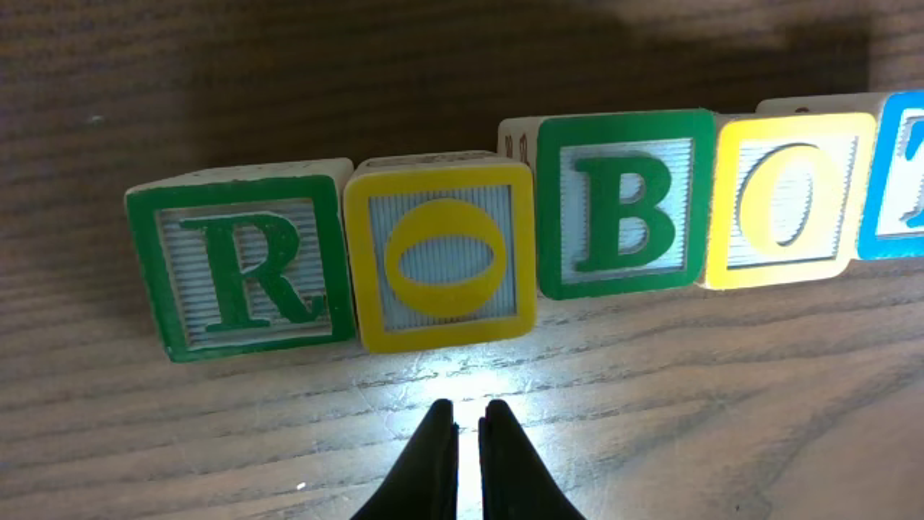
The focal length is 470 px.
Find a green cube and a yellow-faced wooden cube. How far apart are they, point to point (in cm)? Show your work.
Green cube: at (621, 165), depth ≈ 7.5 cm
Yellow-faced wooden cube: at (790, 159), depth ≈ 7.9 cm
Difference in the image plane ≈ 3.1 cm
Depth difference = 7.9 − 7.5 = 0.4 cm
Total distance = √(difference in the image plane² + depth difference²) = √(3.1² + 0.4²) = 3.1 cm
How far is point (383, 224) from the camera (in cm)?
7.2
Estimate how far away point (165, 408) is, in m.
0.107
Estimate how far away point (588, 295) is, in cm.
8.0
